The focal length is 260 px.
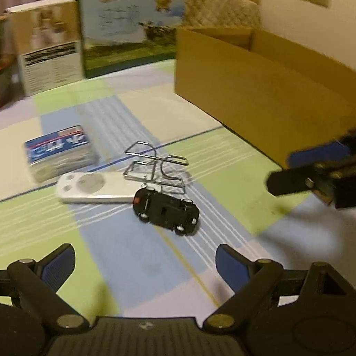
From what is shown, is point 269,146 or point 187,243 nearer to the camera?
point 187,243

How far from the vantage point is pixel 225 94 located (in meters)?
0.361

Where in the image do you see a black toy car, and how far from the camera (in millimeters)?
(166,211), 239 millimeters

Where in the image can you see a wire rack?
(157, 168)

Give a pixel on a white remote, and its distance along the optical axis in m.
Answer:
[96, 187], 0.262 m

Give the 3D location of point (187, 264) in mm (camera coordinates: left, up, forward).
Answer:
(-9, -76, 218)

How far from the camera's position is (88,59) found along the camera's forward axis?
1.531ft

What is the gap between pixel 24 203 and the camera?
9.70 inches

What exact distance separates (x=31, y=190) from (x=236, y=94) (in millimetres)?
297

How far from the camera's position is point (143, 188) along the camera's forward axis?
0.250 m

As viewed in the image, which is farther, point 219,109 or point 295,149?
point 219,109

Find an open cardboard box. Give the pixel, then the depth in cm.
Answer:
(266, 80), 29.1 cm

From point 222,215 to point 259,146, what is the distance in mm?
138

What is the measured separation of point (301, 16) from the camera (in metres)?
0.735

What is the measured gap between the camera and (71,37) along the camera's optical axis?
416 millimetres

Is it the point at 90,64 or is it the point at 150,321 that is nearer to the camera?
the point at 150,321

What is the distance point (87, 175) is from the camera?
0.894 feet

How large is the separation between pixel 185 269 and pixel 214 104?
0.267 meters

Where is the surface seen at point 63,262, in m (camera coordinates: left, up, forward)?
(0.057, -0.043, 0.115)

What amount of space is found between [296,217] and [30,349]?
11.22 inches

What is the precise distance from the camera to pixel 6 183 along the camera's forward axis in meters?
0.264

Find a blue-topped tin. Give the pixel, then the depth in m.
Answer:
(60, 153), 0.269 m
